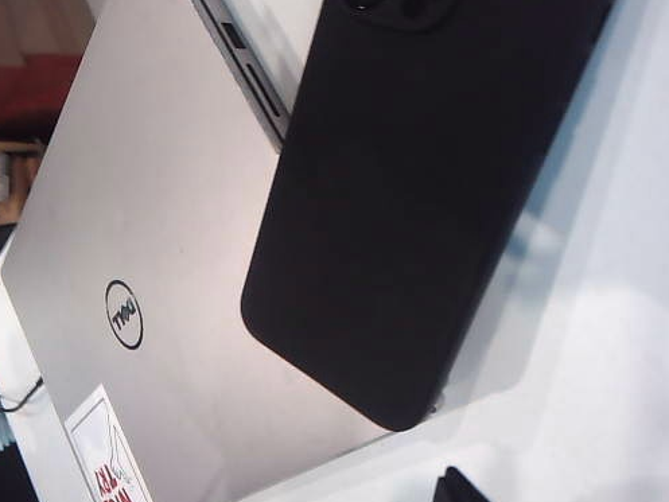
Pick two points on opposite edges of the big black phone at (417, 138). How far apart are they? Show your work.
Real size ≈ 8.0 cm
Edges: (299, 89), (531, 187)
Size in pixels = √((531 − 299)² + (187 − 89)²) = 252 px
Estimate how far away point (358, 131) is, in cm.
19.2
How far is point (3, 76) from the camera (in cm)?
150.5
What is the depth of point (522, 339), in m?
0.187
